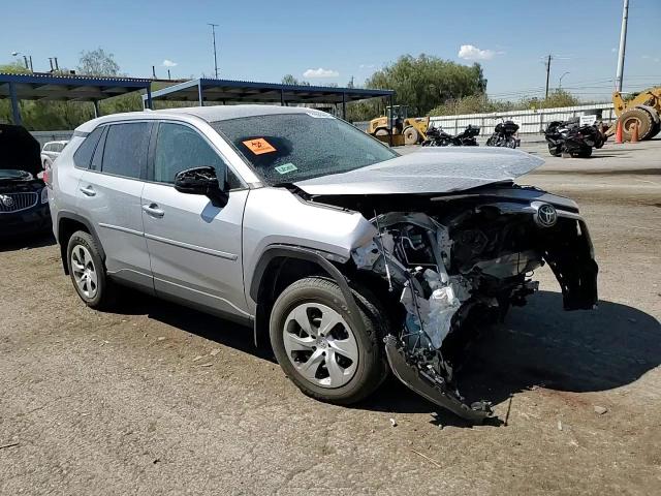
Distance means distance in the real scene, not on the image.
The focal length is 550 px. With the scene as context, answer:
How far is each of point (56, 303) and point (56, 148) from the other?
6.62 meters

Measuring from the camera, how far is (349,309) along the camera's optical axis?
317 centimetres

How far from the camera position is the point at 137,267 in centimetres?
463

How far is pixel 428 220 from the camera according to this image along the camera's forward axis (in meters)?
3.38

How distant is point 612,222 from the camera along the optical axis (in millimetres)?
8328

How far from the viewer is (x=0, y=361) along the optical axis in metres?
4.40

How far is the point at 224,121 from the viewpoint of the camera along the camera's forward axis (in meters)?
4.19

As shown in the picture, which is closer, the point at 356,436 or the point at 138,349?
the point at 356,436

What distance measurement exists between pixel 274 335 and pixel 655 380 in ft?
8.19

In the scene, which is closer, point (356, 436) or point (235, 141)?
point (356, 436)

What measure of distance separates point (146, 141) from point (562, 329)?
3.74 meters

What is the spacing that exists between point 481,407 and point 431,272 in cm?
82

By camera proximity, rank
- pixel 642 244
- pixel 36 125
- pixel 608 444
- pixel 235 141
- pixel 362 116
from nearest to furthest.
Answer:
1. pixel 608 444
2. pixel 235 141
3. pixel 642 244
4. pixel 36 125
5. pixel 362 116

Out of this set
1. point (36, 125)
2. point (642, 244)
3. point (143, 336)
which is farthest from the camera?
point (36, 125)

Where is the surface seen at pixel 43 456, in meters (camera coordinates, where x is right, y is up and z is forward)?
(-1.60, -1.16, 3.09)

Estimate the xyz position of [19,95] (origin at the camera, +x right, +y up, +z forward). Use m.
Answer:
(-13.67, 6.69, 24.31)

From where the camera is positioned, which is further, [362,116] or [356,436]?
[362,116]

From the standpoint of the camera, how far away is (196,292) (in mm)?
4129

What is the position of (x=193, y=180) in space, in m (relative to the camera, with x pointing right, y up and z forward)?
(-0.91, 0.45, 3.68)

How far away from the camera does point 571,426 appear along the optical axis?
10.2 feet

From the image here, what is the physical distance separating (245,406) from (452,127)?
4369 centimetres

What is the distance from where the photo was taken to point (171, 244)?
4.16 metres

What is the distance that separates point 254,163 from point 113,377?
1866 millimetres
